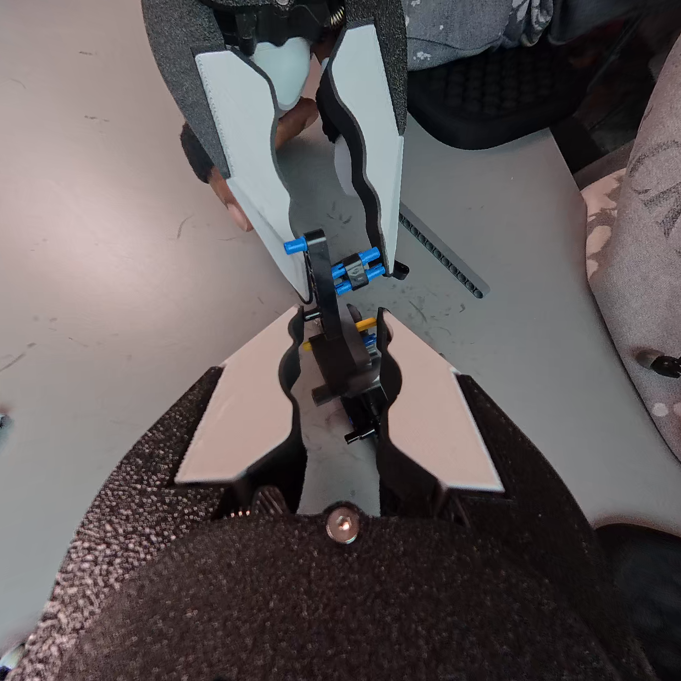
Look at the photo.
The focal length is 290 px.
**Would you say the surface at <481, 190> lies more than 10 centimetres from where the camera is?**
yes

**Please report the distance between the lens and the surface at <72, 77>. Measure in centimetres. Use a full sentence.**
The range from the camera to the surface at <72, 77> is 22.4 centimetres.

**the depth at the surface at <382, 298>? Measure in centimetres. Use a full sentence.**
The camera is separated from the surface at <382, 298> by 19.3 centimetres.

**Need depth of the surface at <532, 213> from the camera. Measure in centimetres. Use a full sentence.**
The camera is separated from the surface at <532, 213> by 23.2 centimetres.

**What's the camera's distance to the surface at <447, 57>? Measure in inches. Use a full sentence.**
In this image, the depth of the surface at <447, 57> is roughly 9.5 inches.

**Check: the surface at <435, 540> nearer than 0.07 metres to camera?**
yes

